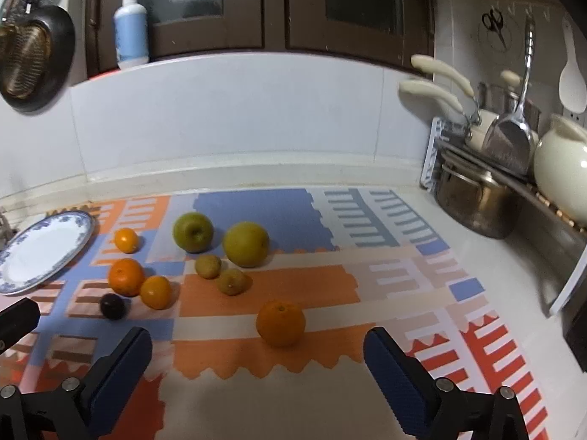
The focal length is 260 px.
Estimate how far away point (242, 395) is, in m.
0.172
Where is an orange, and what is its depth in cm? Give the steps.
Location: (280, 322)
Opposite edges: (256, 320), (304, 328)
Size in pixels = √((304 - 256)² + (328 - 320)²) = 49 px
Actual size ≈ 3.9 cm
Distance from the camera = focal length × actual size / size in pixels = 260 × 3.9 / 49 = 20.7 cm
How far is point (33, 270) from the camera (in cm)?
27.7
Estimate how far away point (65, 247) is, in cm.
31.9
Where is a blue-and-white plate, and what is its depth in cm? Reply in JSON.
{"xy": [38, 253], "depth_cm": 31.0}
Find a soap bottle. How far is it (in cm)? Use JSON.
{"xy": [125, 44], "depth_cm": 29.8}
